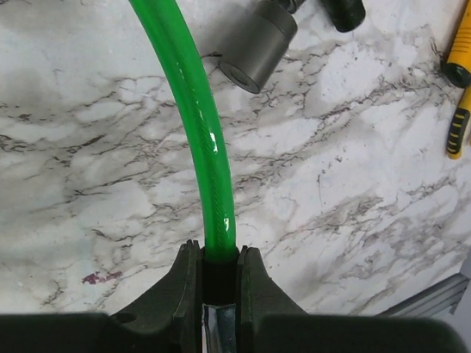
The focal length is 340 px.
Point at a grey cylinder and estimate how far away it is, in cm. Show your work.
Pixel: (259, 45)
Endpoints: (237, 31), (280, 59)
Span in pixels = √((280 - 237)² + (59 - 31)²) = 51 px
Actual span ≈ 2.7 cm
Depth = focal length × actual span / span in pixels = 340 × 2.7 / 51 = 18.0 cm
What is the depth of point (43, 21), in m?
0.149
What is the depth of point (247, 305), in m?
0.082
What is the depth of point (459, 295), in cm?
64.2
